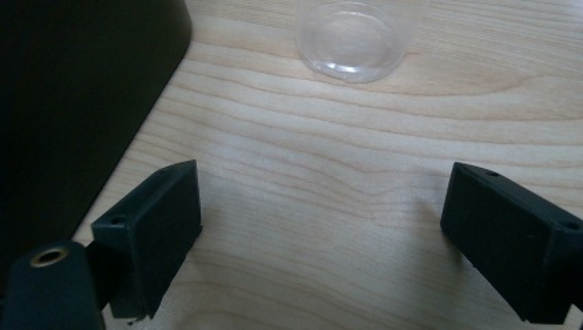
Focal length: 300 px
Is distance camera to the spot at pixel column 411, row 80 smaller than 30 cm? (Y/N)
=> Y
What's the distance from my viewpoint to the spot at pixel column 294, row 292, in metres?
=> 0.090 m
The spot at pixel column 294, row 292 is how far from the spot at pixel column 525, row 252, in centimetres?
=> 5.9 cm
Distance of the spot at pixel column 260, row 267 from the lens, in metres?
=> 0.094 m
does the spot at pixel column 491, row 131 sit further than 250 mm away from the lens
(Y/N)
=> N
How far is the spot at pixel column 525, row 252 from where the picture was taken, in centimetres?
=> 6.3 cm
